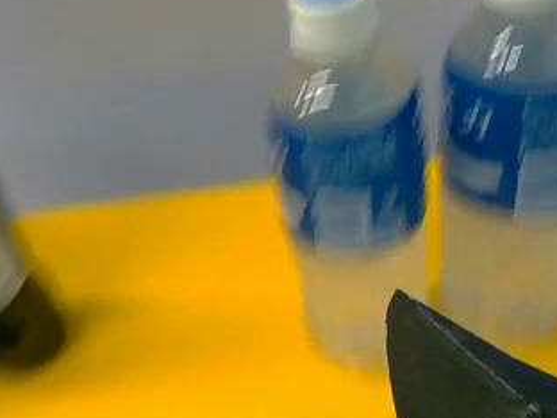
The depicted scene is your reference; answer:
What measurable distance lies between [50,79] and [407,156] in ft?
1.20

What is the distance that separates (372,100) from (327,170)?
0.105ft

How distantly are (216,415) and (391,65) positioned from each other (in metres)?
0.20

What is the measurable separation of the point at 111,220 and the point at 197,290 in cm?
10.0

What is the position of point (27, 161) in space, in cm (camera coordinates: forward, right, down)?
(61.0, -22.4, -4.2)

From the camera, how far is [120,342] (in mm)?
412

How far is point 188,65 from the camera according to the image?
1.770ft

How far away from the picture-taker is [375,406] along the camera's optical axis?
35.9cm

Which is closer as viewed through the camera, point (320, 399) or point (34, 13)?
point (320, 399)

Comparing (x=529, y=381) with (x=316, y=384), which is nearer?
(x=529, y=381)

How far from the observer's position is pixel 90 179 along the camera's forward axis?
2.037 ft

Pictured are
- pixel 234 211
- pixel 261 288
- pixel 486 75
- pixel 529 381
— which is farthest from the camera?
pixel 234 211

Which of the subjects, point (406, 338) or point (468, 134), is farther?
point (468, 134)

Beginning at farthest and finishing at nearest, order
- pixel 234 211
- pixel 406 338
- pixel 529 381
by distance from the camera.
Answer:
pixel 234 211 → pixel 406 338 → pixel 529 381

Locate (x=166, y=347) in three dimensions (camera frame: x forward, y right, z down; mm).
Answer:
(404, -65, 81)

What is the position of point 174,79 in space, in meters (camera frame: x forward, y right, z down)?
(0.549, -0.083, -0.101)

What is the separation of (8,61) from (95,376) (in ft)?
0.92

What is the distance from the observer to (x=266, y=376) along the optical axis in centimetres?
38.1

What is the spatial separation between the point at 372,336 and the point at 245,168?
0.935ft

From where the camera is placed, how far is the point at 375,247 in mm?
305

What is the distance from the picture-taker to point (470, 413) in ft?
0.33

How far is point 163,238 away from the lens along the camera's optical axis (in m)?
0.47

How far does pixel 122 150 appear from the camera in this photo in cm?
59.9
